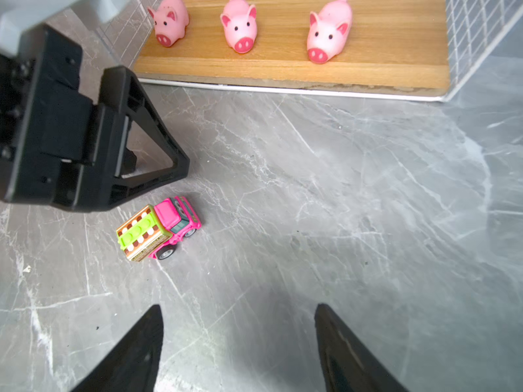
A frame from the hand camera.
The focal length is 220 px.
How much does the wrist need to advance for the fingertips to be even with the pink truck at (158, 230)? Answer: 59 mm forward.
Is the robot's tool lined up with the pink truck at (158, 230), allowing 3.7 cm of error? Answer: No
